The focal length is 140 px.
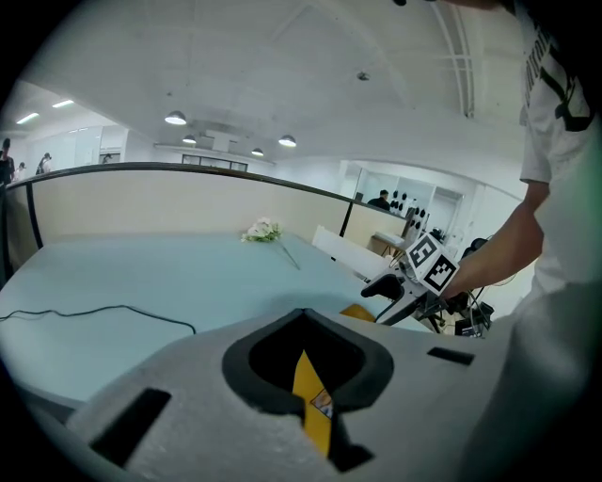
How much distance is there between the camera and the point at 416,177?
3614mm

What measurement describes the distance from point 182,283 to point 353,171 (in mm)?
5877

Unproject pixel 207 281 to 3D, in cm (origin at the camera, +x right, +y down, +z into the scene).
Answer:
(-22.4, 10.3, 30.1)

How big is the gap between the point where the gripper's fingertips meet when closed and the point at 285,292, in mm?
251

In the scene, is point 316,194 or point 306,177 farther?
point 306,177

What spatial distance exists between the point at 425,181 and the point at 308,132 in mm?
4220

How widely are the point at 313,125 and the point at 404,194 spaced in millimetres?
3806

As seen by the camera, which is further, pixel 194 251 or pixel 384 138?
pixel 384 138

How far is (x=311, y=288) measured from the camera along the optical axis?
381 millimetres

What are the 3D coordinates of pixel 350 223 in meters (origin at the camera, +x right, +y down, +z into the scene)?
(0.407, -0.122, 1.103)

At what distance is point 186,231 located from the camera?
48.9 centimetres

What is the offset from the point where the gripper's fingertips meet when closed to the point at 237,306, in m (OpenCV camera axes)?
(-0.137, 0.087, 0.154)

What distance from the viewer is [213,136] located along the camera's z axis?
14.460 ft

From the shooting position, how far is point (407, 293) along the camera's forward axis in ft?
0.720

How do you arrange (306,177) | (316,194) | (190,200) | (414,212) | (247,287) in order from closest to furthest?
(247,287), (190,200), (316,194), (414,212), (306,177)

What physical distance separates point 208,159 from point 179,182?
669.1 centimetres

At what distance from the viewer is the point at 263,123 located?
4050mm

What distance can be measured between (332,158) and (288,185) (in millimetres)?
4410

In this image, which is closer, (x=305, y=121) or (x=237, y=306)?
(x=237, y=306)

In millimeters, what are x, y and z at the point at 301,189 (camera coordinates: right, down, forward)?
(8, -263, 736)

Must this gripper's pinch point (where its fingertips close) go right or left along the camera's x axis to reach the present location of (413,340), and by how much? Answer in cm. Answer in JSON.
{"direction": "right", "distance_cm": 4.6}

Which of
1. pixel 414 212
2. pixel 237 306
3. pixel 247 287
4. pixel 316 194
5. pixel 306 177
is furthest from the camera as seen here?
pixel 306 177

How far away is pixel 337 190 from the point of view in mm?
4428

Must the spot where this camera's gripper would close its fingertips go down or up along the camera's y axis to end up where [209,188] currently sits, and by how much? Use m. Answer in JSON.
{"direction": "up", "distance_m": 0.250}

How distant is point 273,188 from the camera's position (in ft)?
2.106

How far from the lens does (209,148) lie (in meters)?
4.949

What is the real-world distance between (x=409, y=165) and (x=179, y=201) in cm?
377.5
